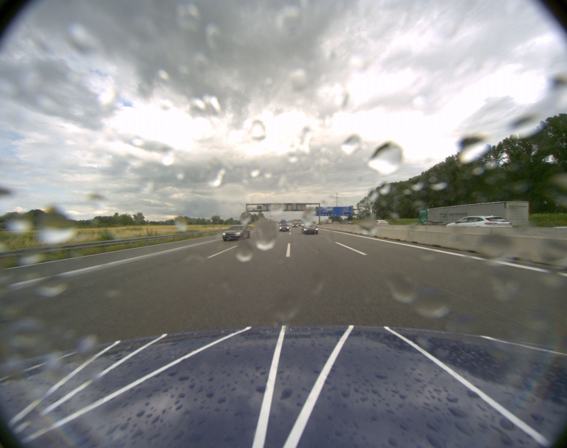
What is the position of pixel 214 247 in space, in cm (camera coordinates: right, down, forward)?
(-511, 156, 1440)

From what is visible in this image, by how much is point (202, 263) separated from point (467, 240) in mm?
12140

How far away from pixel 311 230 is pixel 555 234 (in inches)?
824

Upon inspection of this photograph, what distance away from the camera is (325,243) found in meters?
15.0

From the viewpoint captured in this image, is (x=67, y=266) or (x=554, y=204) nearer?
(x=67, y=266)

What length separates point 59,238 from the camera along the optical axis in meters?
24.5

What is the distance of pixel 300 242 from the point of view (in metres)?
16.5

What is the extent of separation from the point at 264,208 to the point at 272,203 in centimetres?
353

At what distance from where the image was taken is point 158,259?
1029 centimetres

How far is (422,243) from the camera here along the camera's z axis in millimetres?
12269

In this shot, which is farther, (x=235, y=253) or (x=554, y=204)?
(x=554, y=204)

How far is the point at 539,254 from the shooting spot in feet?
21.6

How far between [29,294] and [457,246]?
52.2 ft

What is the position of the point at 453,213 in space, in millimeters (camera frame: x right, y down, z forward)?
(26941, -2009, 31760)

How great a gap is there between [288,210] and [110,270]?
2730 inches

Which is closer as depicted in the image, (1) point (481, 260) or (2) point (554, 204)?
(1) point (481, 260)

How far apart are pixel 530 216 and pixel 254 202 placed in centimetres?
6491

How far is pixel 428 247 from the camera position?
11505 millimetres

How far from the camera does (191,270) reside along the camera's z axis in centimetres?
743

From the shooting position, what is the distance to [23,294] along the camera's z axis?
208 inches

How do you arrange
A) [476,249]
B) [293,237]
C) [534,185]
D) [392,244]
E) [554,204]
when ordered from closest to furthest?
[476,249] → [392,244] → [293,237] → [554,204] → [534,185]

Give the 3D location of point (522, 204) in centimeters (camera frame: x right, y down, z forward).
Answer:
(2752, -248, 2303)

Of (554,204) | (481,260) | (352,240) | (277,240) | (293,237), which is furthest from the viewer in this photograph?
(554,204)
